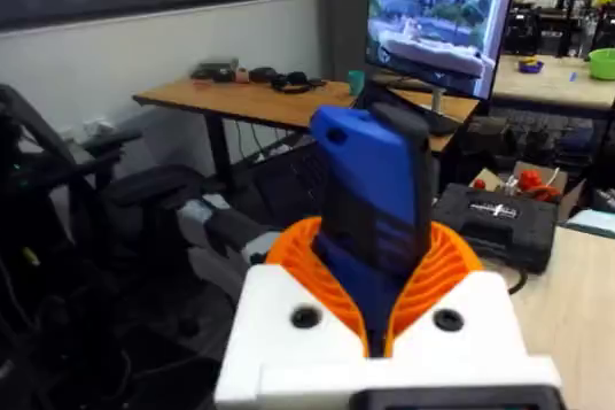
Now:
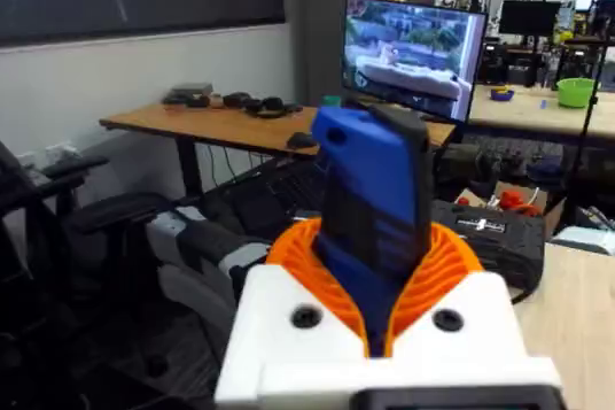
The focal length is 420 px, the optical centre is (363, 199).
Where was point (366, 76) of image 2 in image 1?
[389, 51]
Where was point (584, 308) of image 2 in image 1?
[589, 293]
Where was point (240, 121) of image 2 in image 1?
[265, 96]
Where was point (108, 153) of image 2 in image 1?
[141, 126]
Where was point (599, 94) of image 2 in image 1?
out of view
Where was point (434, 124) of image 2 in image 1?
[457, 99]
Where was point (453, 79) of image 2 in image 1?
[476, 56]
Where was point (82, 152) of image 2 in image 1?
[116, 126]
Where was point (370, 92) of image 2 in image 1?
[392, 67]
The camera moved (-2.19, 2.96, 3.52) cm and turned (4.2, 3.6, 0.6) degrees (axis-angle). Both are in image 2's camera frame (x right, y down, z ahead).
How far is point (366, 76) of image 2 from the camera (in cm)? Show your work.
In image 1: (389, 51)
Lens distortion: small
Without the rotation = (389, 51) rotated by (-4.2, -3.6, -0.6) degrees = (361, 85)
Disparity in y = 85 - 76 = 9 px, too small to triangulate
Estimated depth ~ 177.3 cm
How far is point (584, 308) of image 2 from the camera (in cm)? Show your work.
In image 1: (589, 293)
Lens distortion: small
Without the rotation = (589, 293) rotated by (-4.2, -3.6, -0.6) degrees = (561, 320)
Disparity in x = 561 - 584 = -23 px
Pixels from centre = 561 - 363 = 198 px
Depth = (focal length * move right - pixels from centre * move ahead) / disparity = (420 * (-2.19) - 198 * 3.52) / (-23) = (-919.8 - 696.96) / (-23) = -1616.76 / (-23) = 70.3 cm
